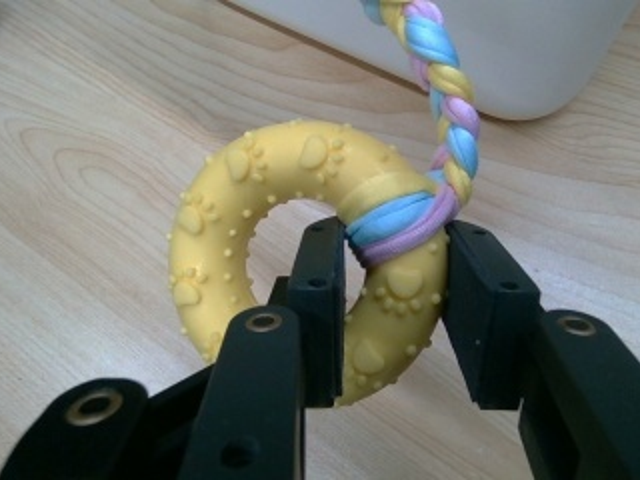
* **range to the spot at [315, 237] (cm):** 9.5
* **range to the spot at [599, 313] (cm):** 17.1
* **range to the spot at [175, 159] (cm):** 23.7
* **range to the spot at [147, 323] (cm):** 20.5
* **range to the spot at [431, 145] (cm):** 21.3
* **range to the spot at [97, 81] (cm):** 26.8
